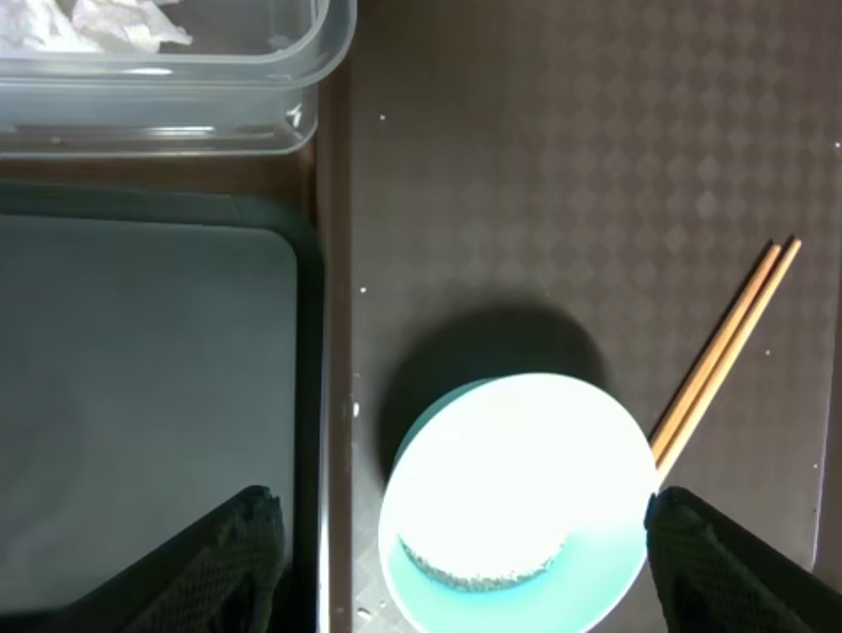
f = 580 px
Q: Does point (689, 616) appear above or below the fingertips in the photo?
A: Point (689, 616) appears below the fingertips in the photo.
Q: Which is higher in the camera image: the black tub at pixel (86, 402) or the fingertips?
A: In the camera image, the black tub at pixel (86, 402) appears higher than the fingertips.
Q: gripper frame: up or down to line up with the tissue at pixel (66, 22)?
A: For pointing at the tissue at pixel (66, 22), the required vertical shift in the gripper's own frame is up.
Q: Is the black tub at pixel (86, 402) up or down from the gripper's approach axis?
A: To aim directly at the black tub at pixel (86, 402), the end effector must shift, in its own frame, down.
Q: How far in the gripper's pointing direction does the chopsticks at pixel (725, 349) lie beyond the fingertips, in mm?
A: The chopsticks at pixel (725, 349) is 197 mm ahead.
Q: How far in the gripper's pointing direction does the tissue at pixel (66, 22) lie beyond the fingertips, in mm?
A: The tissue at pixel (66, 22) is 129 mm ahead.
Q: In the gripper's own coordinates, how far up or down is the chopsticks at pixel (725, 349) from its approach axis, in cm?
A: The up/down move of the end effector in its own frame that lines it up with the chopsticks at pixel (725, 349) is 8.0 cm down.
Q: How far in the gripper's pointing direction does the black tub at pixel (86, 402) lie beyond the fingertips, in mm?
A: The black tub at pixel (86, 402) is 116 mm ahead.
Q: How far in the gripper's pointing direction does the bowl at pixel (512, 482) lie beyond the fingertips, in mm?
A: The bowl at pixel (512, 482) is 140 mm ahead.
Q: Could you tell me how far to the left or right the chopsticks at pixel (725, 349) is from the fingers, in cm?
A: Roughly 14.1 cm right for the chopsticks at pixel (725, 349).
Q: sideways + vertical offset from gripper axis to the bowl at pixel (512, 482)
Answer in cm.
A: To line the gripper up with the bowl at pixel (512, 482) in its own frame, it should move 2.4 cm right and 12.0 cm down.
